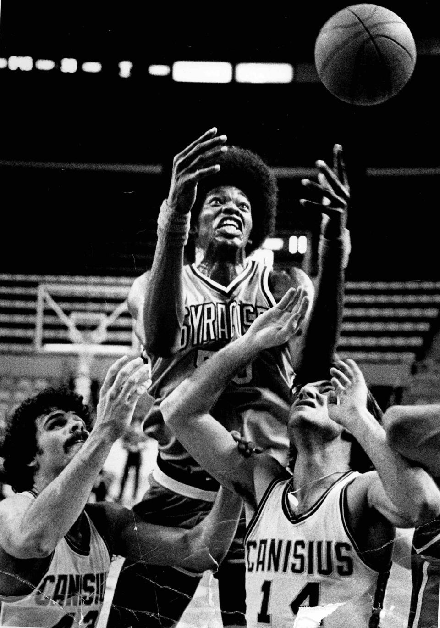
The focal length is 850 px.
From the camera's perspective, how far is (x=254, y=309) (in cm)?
348

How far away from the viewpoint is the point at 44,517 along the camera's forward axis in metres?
3.27

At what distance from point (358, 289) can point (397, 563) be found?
1078 mm

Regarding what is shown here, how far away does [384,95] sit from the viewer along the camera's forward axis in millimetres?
3381

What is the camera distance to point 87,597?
3338mm

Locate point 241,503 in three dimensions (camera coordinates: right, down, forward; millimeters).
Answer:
(82, 733, 3307)

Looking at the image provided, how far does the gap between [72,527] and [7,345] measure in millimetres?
868

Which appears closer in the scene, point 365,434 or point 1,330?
point 365,434

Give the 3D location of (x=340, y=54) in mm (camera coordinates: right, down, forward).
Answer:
(472, -1011, 3340)

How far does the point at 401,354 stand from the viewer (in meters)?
3.56

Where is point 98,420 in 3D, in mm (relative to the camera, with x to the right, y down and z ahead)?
(-486, 426, 3416)

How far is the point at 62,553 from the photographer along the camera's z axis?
3332 mm

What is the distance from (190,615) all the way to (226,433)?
72 cm

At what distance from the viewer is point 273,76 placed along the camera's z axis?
3744mm

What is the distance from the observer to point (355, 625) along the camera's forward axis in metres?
3.12

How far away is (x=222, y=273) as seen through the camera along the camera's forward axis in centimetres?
352

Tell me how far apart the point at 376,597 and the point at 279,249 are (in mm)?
1395

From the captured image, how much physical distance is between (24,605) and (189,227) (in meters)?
1.62

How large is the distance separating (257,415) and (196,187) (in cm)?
94
